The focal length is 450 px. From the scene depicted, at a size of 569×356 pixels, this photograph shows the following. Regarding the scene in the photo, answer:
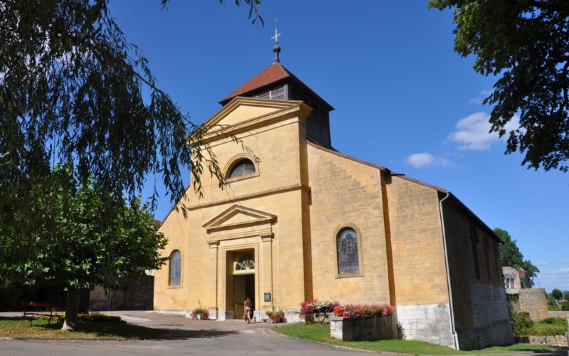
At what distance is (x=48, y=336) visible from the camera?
13406mm

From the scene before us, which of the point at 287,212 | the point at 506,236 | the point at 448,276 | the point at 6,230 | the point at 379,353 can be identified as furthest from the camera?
the point at 506,236

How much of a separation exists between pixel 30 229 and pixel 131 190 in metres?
1.35

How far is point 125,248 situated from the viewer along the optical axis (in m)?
14.9

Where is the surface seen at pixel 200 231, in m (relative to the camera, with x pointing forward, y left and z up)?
(23.55, 4.37, -2.75)

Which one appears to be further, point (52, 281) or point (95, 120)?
point (52, 281)

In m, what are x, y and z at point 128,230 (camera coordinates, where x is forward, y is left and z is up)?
(13.66, 4.68, -1.56)

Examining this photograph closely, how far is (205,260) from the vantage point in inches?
901

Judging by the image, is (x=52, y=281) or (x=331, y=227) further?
(x=331, y=227)

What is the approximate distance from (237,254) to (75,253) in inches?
377

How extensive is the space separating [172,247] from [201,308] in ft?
15.0

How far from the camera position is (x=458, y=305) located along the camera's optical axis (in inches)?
704

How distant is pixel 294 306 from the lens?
1936 cm

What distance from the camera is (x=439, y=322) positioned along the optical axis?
16953mm

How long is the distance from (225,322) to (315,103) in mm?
13492

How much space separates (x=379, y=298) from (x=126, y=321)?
10530 mm

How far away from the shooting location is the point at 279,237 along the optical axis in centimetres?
2062

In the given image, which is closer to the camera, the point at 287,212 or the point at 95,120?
the point at 95,120

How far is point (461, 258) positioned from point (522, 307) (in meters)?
42.2

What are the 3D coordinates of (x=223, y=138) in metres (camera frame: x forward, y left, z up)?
(23.59, 3.15, 2.06)

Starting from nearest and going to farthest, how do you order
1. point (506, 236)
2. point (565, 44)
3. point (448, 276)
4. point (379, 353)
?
point (565, 44) < point (379, 353) < point (448, 276) < point (506, 236)

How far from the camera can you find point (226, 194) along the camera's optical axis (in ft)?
75.6

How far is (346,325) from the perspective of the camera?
14828mm
